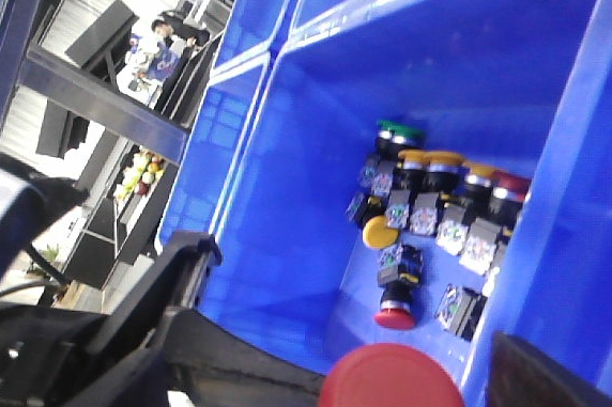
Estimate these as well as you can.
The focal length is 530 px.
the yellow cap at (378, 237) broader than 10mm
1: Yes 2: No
1
